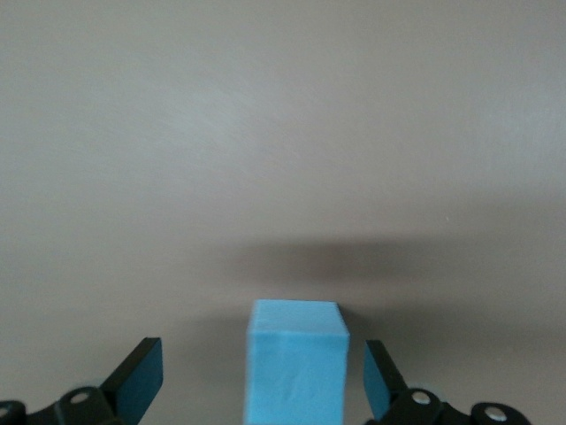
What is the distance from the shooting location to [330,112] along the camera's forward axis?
24.8 cm

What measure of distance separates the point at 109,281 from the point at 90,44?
6.87 inches

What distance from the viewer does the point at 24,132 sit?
0.250m

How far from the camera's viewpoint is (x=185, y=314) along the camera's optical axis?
0.268 metres

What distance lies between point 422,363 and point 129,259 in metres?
0.244

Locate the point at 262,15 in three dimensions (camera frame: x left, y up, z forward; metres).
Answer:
(0.017, 0.143, 0.243)

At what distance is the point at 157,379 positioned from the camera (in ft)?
0.479

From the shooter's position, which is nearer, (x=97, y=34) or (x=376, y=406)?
(x=376, y=406)

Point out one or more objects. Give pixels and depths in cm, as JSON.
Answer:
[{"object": "blue block", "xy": [294, 368], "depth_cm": 17.8}]

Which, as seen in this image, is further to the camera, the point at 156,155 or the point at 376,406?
the point at 156,155

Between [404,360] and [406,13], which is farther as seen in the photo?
[404,360]

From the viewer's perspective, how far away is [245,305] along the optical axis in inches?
10.54

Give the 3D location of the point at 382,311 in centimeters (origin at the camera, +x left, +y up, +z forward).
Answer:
(-7.5, -7.4, 26.6)

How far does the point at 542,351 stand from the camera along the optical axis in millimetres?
271

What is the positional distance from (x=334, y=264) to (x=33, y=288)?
0.234 meters

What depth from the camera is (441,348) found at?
0.271 m

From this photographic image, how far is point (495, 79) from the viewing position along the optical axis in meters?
0.247

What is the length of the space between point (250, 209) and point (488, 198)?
180mm
